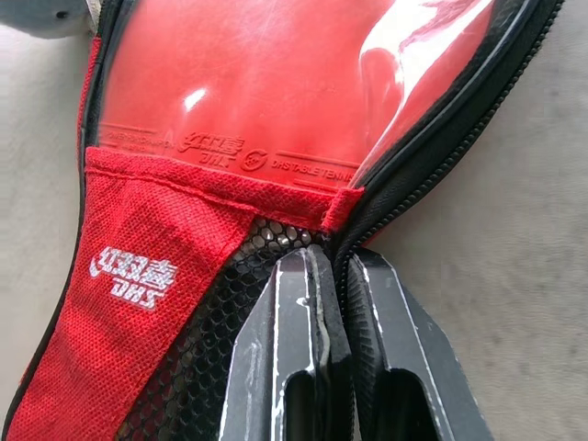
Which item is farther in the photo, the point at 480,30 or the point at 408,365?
the point at 480,30

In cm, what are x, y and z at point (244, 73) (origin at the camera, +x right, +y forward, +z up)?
(-1.5, 12.1, 5.0)

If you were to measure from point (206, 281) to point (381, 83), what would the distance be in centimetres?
7.3

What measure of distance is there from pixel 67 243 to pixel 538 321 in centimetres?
18.2

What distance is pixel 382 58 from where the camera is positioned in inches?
3.96

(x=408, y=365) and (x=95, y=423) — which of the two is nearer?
(x=408, y=365)

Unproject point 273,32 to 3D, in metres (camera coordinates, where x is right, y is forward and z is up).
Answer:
(-0.005, 0.121, 0.063)

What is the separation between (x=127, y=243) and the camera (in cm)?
11.4

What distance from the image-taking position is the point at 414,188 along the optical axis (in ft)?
0.292

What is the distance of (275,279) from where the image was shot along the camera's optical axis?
0.078 meters

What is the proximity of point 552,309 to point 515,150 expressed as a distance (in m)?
0.045

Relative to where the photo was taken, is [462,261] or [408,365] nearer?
[408,365]

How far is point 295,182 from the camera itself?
101 mm

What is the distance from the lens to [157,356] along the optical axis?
100 millimetres

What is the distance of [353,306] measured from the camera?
0.254 feet

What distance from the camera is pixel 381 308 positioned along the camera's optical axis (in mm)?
68

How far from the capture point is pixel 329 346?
0.209 feet

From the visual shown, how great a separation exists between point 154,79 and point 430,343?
130 millimetres

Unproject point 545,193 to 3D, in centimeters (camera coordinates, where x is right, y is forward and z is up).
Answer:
(7.1, 10.0, 0.8)

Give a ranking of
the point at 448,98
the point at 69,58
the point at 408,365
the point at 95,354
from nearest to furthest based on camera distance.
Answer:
the point at 408,365 → the point at 448,98 → the point at 95,354 → the point at 69,58

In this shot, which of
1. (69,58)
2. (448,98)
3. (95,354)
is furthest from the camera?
(69,58)

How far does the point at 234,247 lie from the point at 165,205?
2.8cm

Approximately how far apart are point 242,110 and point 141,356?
8.0cm
